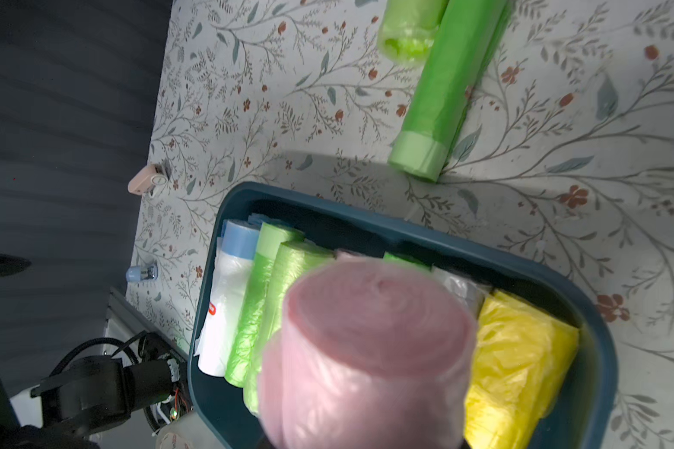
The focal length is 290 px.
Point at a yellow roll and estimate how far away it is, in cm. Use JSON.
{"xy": [527, 345], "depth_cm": 17.8}
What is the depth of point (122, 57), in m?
0.57
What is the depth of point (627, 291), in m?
0.19
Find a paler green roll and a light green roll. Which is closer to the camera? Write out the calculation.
Paler green roll: pixel (274, 235), depth ≈ 26.1 cm
Light green roll: pixel (412, 16), depth ≈ 23.2 cm
Comparison: 23.2 < 26.1
Answer: light green roll
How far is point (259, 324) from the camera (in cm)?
26.7
